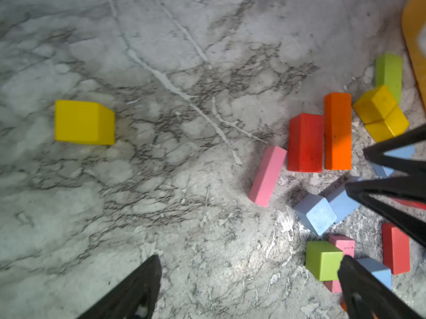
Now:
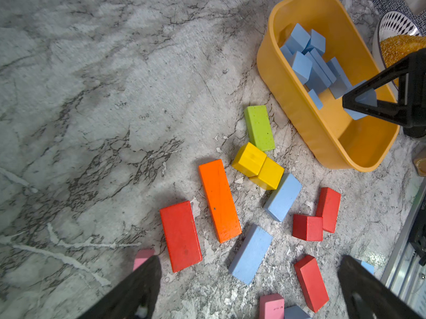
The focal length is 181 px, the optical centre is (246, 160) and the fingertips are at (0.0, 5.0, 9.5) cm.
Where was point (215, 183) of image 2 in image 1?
[340, 114]
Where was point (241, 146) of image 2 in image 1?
[366, 91]
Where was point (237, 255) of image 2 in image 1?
[337, 190]
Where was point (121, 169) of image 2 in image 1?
[268, 74]
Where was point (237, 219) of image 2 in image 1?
[350, 155]
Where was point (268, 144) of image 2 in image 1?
[397, 96]
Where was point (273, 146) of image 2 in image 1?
[400, 100]
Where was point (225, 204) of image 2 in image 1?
[344, 136]
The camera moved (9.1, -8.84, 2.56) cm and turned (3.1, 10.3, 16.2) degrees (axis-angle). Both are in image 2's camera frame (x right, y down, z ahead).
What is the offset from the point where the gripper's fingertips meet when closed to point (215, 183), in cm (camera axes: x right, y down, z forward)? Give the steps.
Match in image 1: (340, 114)
Lens distortion: small
With the camera's turn undone = (340, 114) rotated by (-3.1, -10.3, -16.2) degrees = (288, 109)
Parallax in y = 109 - 183 = -74 px
Pixels from centre = 109 - 160 = -51 px
Depth = (focal length * move down - pixels from centre * move ahead) / parallax = (181 * (-8.84) - (-51) * 2.56) / (-74) = (-1600.04 - (-130.56)) / (-74) = -1469.48 / (-74) = 19.9 cm
Right of the camera ≈ -3.5 cm
Down from the camera ≈ 2.3 cm
Offset = (right, down, depth) - fingertips = (-3.5, 2.3, 19.9) - (0.0, 5.0, 9.5) = (-3.5, -2.7, 10.4) cm
Between the fingers? no
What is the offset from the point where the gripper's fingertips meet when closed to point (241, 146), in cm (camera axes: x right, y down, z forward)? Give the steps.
Match in image 1: (366, 91)
Lens distortion: small
With the camera's turn undone = (366, 91) rotated by (-3.1, -10.3, -16.2) degrees = (303, 84)
Parallax in x = 303 - 241 = 62 px
Pixels from centre = 303 - 246 = 57 px
Depth = (focal length * move right - pixels from centre * move ahead) / parallax = (181 * 9.1 - 57 * 2.56) / 62 = (1647.1 - 145.92) / 62 = 1501.18 / 62 = 24.2 cm
Right of the camera = (x - centre x) * depth / focal length = (241 - 246) * 24.2 / 181 = -0.7 cm
Down from the camera = (y - centre y) * depth / focal length = (146 - 160) * 24.2 / 181 = -1.9 cm
Offset = (right, down, depth) - fingertips = (-0.7, -1.9, 24.2) - (0.0, 5.0, 9.5) = (-0.7, -6.9, 14.7) cm
Between the fingers? no
